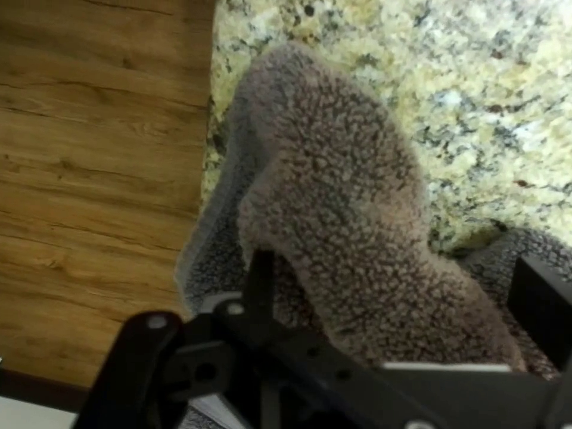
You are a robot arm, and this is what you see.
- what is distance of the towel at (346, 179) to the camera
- Roughly 0.139 m.
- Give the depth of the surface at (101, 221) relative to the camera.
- Roughly 1.330 m.
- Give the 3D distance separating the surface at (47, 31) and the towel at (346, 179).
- Roughly 1.207 m.
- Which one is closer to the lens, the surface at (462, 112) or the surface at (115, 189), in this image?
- The surface at (462, 112).
